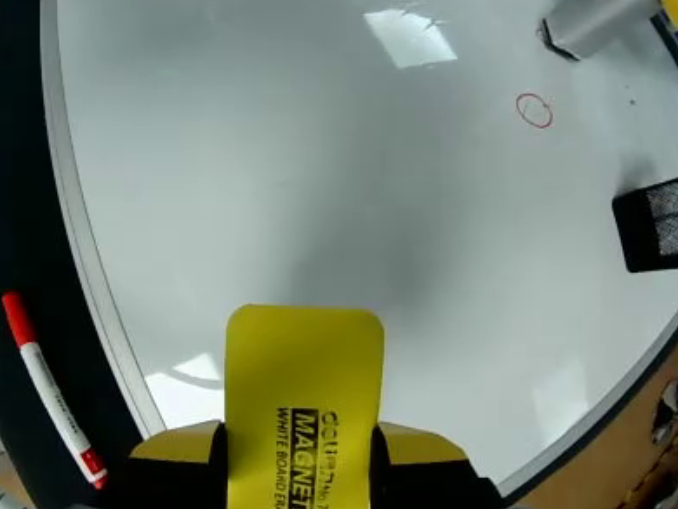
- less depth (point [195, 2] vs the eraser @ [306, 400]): The eraser @ [306, 400]
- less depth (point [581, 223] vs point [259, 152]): Point [259, 152]
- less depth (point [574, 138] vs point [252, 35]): Point [252, 35]
